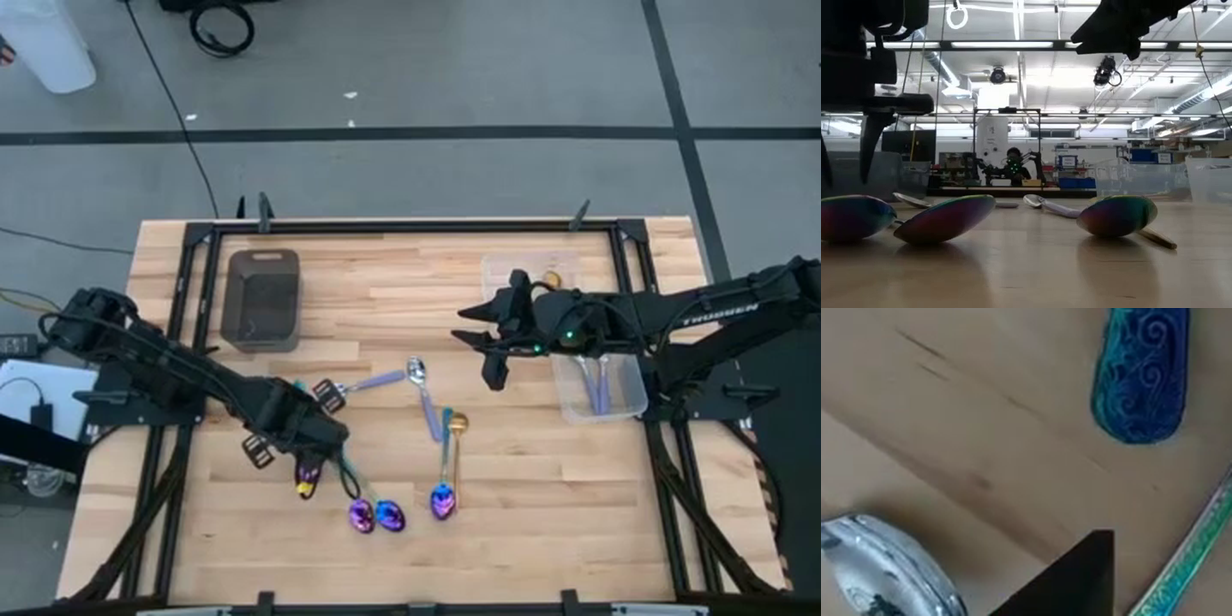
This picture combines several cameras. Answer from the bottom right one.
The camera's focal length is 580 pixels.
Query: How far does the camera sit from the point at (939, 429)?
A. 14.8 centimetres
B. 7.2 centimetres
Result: A. 14.8 centimetres
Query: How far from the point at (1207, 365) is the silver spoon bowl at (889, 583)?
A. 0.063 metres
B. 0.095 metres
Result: B. 0.095 metres
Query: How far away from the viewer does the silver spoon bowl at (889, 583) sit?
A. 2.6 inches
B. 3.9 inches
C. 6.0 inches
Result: C. 6.0 inches
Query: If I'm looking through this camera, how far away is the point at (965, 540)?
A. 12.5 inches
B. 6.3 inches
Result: B. 6.3 inches
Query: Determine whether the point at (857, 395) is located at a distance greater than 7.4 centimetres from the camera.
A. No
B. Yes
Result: B. Yes
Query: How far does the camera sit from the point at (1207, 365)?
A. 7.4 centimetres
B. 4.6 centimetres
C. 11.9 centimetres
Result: C. 11.9 centimetres
